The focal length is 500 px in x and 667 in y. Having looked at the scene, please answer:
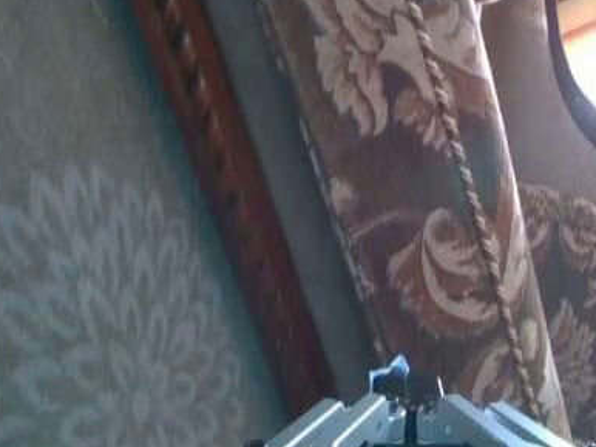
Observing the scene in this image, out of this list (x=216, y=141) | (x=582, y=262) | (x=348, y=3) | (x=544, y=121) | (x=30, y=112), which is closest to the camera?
(x=348, y=3)

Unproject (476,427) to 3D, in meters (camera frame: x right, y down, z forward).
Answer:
(0.054, 0.047, 0.147)

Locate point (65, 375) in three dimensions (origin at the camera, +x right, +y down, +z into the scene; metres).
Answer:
(-0.229, 0.114, 0.548)

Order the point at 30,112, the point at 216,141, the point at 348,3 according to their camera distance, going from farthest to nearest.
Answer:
the point at 216,141 → the point at 30,112 → the point at 348,3

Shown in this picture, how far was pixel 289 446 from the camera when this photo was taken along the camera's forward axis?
0.142 metres

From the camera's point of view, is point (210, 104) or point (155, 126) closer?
point (210, 104)

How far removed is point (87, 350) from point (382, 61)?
0.388 m

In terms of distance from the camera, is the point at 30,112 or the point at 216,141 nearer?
the point at 30,112

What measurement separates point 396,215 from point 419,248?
1.59 inches

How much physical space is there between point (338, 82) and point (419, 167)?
0.367ft

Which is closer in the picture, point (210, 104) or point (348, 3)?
point (348, 3)

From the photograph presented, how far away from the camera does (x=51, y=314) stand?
1.797 feet

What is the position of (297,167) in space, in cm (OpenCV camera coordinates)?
(0.2, -5.3, 65.0)

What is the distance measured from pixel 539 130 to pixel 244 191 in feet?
3.329

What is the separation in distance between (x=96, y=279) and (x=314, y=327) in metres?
0.282

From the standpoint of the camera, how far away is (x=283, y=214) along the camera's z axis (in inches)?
27.01

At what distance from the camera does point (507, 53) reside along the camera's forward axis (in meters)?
1.272

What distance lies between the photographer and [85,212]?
613mm

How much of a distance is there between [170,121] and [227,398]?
32.4cm

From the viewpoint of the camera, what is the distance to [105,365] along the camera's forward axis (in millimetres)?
595

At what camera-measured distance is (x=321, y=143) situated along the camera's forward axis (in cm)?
55.4

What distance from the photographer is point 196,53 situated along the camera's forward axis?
0.632 meters

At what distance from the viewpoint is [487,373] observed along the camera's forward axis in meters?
0.598
